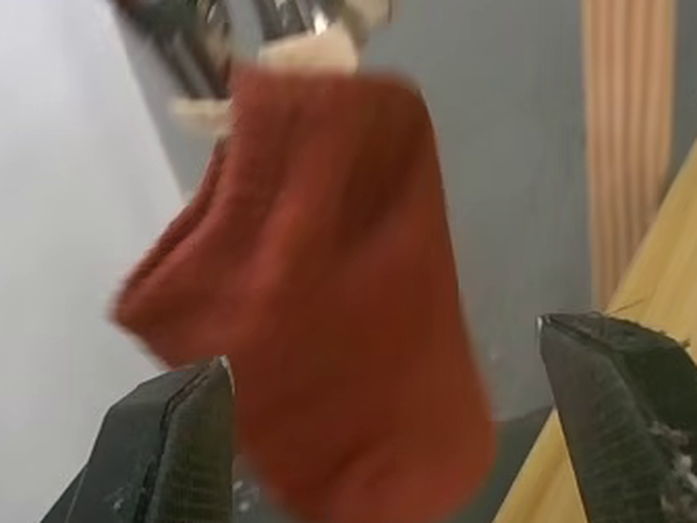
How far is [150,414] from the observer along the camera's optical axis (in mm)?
80

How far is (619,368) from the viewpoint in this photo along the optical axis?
81 millimetres

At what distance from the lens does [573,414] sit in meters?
0.10

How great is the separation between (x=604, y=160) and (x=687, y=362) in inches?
15.84

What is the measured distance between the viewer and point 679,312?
14.91 inches

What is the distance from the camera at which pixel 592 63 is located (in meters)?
0.44

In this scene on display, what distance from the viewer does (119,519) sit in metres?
0.07

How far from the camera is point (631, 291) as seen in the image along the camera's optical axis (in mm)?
398

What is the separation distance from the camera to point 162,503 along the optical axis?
0.228ft

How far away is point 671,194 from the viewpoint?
0.46 metres

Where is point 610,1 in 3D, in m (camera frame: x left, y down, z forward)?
(-0.131, -0.129, 0.419)

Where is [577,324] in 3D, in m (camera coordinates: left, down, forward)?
(-0.028, 0.008, 0.099)

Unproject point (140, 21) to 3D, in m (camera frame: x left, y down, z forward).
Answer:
(0.038, -0.044, 0.153)
